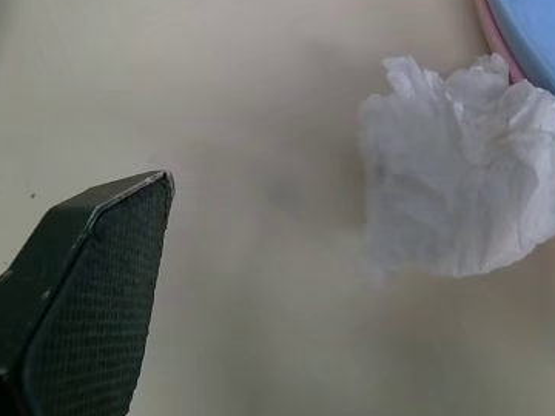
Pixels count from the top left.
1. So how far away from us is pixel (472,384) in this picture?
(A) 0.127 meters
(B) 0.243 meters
A
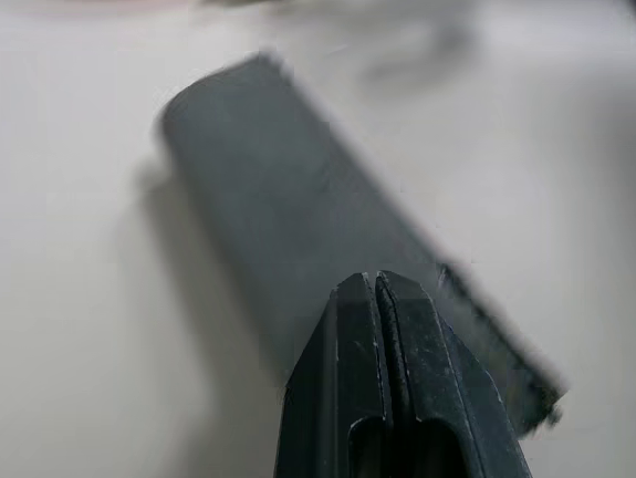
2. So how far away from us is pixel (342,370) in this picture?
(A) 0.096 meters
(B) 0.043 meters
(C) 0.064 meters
C
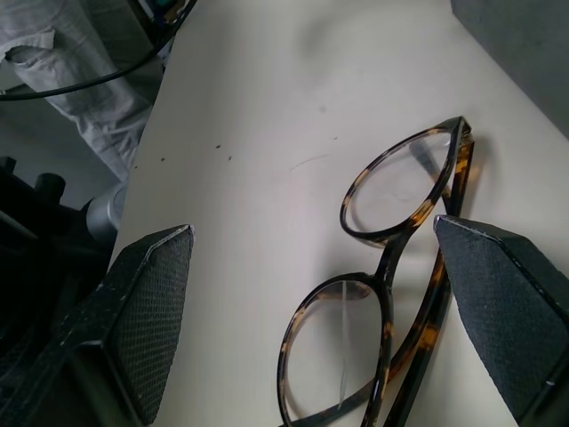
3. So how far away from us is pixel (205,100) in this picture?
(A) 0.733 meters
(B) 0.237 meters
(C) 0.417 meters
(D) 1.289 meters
B
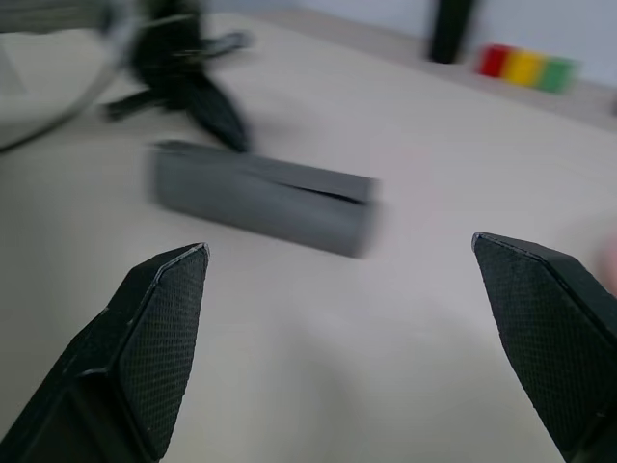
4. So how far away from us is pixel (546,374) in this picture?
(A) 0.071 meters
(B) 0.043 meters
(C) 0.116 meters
A
